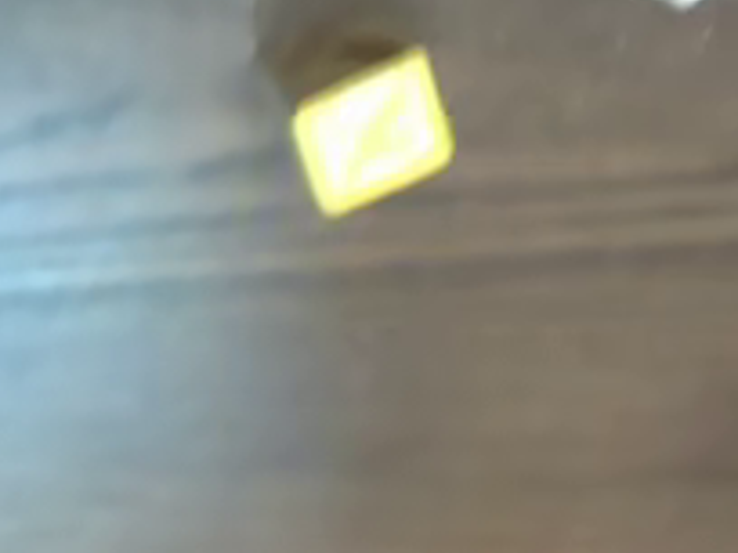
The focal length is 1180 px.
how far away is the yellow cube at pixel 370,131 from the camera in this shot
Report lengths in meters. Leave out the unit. 0.262
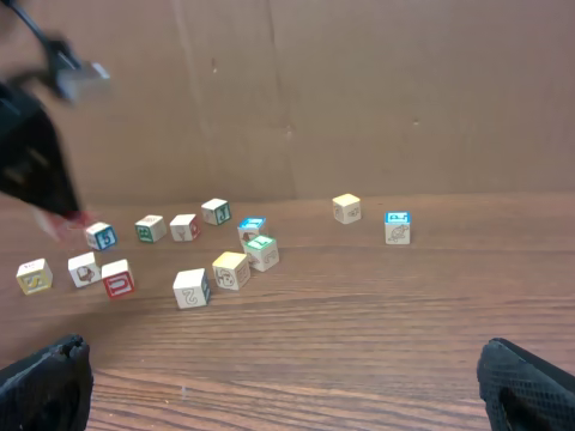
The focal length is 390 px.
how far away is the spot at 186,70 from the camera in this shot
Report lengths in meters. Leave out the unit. 0.611
